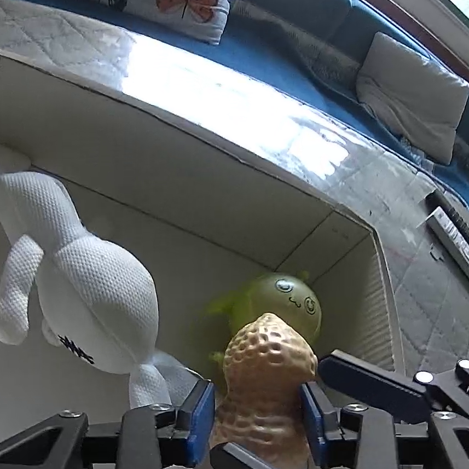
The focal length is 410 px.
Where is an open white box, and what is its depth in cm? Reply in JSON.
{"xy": [157, 127], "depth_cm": 19.4}
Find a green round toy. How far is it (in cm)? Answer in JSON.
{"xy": [288, 300], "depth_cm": 19.9}
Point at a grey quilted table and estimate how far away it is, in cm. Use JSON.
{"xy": [420, 259], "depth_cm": 41.5}
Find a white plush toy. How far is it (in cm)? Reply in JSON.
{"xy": [75, 281], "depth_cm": 14.3}
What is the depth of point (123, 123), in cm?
19.1
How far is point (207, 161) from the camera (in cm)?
21.0
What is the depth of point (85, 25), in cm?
32.1
